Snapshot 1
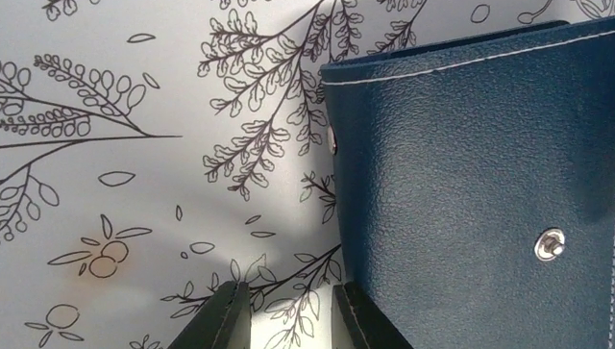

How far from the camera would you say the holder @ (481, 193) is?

Close to 9.5 centimetres.

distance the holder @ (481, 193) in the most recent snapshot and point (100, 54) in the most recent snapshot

Around 8.4 centimetres.

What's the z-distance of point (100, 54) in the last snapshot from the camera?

The depth is 7.3 centimetres.

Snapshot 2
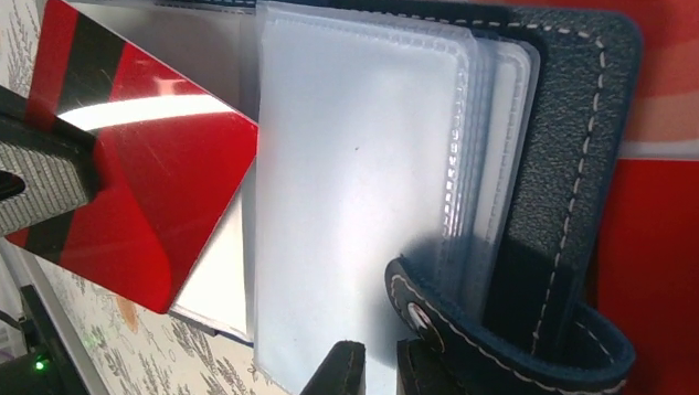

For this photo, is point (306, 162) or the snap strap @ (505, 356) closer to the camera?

The snap strap @ (505, 356), by the look of it.

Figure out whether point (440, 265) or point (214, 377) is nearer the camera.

Point (440, 265) is closer to the camera.

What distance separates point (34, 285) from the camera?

The depth is 46.8 centimetres.

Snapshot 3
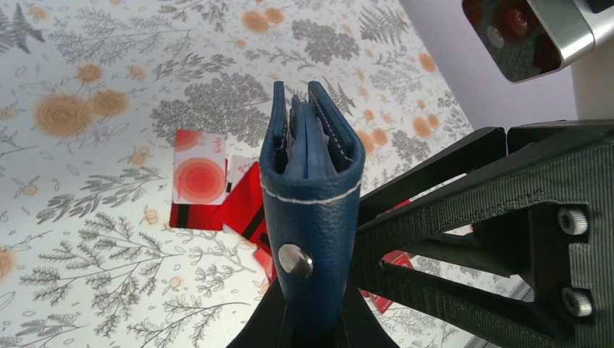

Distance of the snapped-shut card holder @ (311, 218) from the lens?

Its depth is about 4.8 centimetres.

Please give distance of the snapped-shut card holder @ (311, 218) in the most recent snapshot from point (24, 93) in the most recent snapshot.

I'd say 37.5 centimetres.

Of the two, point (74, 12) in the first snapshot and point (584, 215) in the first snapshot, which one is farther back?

The farther one is point (584, 215) in the first snapshot.

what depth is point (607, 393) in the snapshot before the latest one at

That's 6.3 centimetres.

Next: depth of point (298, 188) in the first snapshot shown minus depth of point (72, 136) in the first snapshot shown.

The gap is 2.2 centimetres.

